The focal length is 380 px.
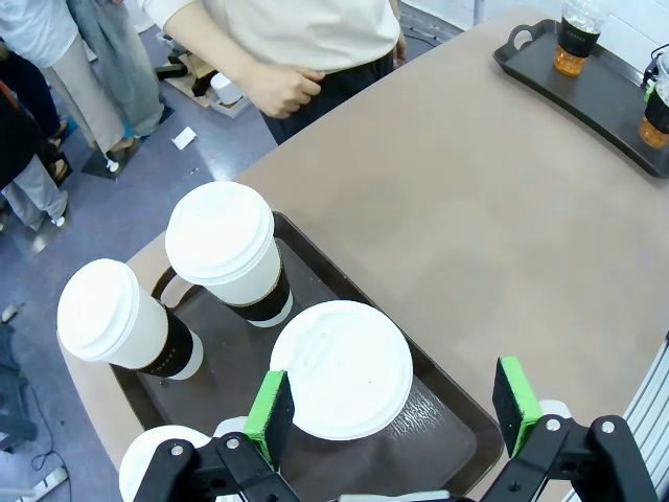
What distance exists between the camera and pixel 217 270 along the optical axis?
27.6 cm

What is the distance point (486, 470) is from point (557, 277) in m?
0.245

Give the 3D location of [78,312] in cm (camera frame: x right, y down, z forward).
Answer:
(-21.2, 4.6, 26.3)

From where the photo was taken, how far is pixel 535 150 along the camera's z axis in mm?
499

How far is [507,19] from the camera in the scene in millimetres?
670

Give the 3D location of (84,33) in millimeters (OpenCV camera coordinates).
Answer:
(-1159, -1031, 1259)

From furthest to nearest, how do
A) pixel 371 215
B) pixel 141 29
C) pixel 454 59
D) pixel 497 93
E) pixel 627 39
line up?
pixel 141 29
pixel 627 39
pixel 454 59
pixel 497 93
pixel 371 215

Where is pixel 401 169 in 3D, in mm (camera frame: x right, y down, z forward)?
(93, -119, 505)

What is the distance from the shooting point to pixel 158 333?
1.026ft

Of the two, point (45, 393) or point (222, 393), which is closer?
point (222, 393)

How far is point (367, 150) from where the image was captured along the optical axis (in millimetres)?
527

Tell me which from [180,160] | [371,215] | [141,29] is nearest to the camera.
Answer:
[371,215]

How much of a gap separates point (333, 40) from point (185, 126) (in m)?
1.594

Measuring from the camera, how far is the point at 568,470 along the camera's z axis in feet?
0.261

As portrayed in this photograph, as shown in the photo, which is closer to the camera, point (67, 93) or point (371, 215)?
point (371, 215)

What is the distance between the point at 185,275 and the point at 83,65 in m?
1.712

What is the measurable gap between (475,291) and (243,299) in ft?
0.852

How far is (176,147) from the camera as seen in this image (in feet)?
6.015

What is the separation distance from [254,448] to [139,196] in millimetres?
1919

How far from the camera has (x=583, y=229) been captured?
43.3 centimetres

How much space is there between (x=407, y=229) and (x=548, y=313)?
202 millimetres

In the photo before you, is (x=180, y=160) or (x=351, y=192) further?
(x=180, y=160)

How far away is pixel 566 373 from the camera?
1.181ft
